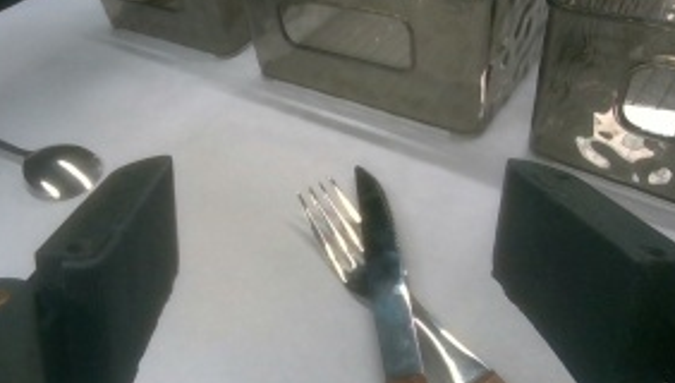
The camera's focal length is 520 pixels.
**What is the distance between the camera and the point at 657,44? (Unit: centimetres)**
18.3cm

**What is the distance between the camera and the point at 673,185? (Unit: centimetres)**
21.6cm

**What is the distance between the camera and the point at 173,147? (Unit: centimetres)**
29.4cm

**What is the distance between the camera and the point at 601,13? (Unit: centimetres)**
18.9cm

**What is the distance between the camera and the point at 338,305? (Unit: centimetres)**
20.9cm

**What is the distance between the camera and the point at 199,1? (Unit: centimetres)**
33.1cm

**What is the distance between the camera and the point at 451,87? (Unit: centimetres)**
25.0cm

